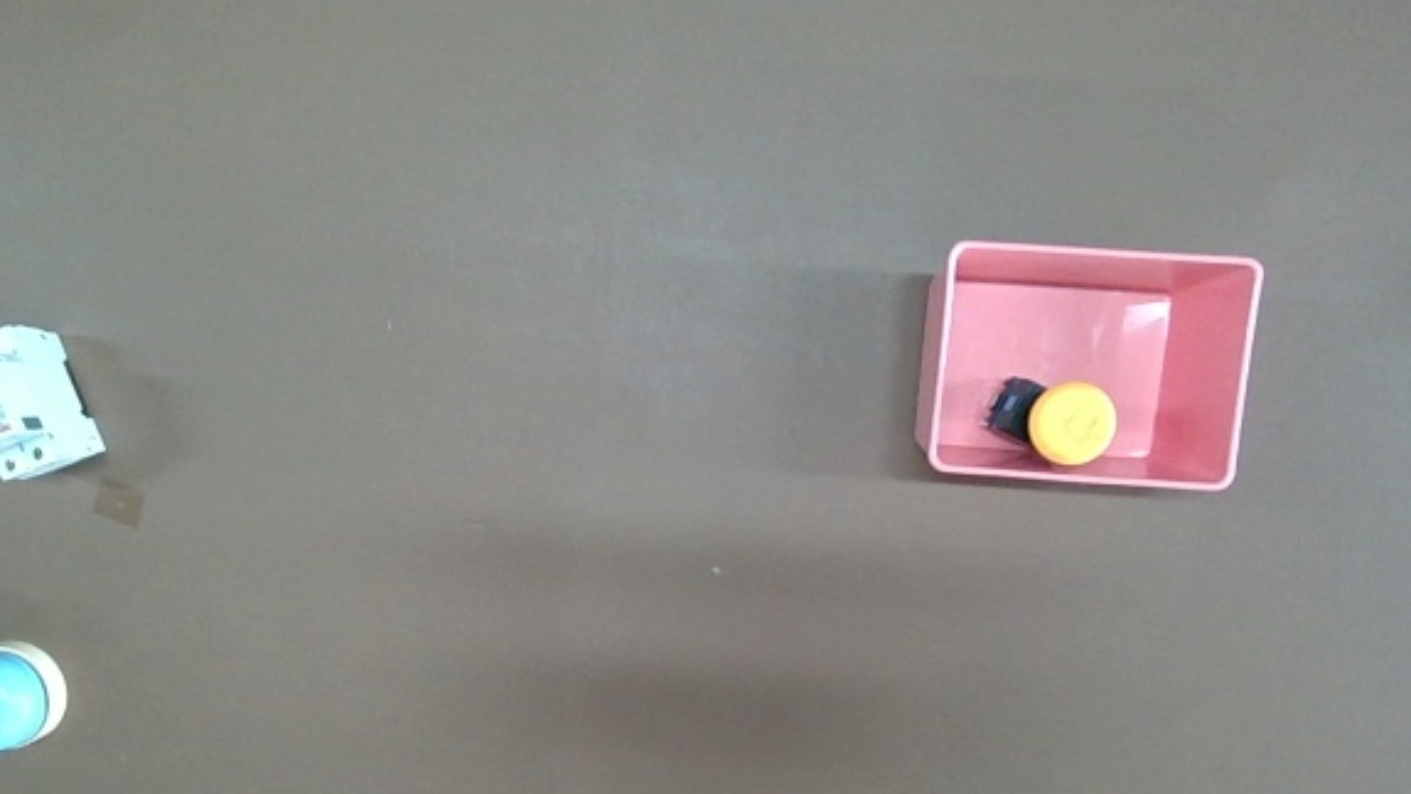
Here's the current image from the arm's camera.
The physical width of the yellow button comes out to four centimetres.
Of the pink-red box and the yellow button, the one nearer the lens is the yellow button.
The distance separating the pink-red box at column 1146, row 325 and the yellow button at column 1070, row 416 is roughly eleven centimetres.
